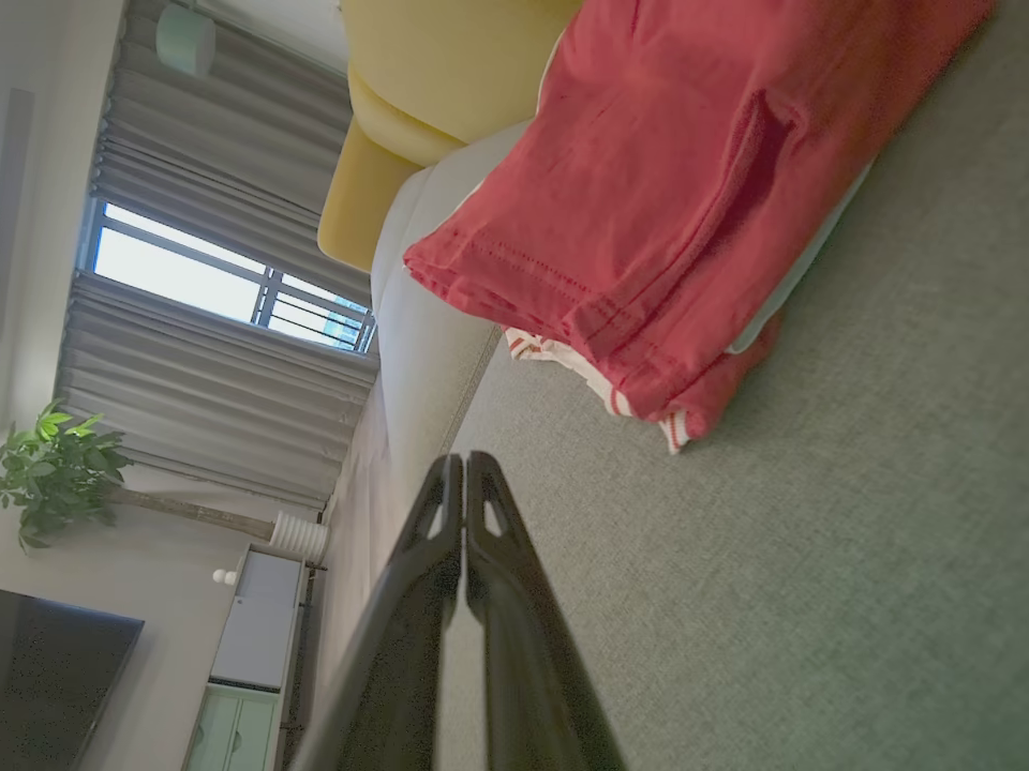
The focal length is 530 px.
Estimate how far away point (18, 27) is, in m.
2.456
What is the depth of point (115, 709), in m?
2.288
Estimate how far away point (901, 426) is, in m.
0.124
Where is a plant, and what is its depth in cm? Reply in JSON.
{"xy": [59, 464], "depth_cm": 292.9}
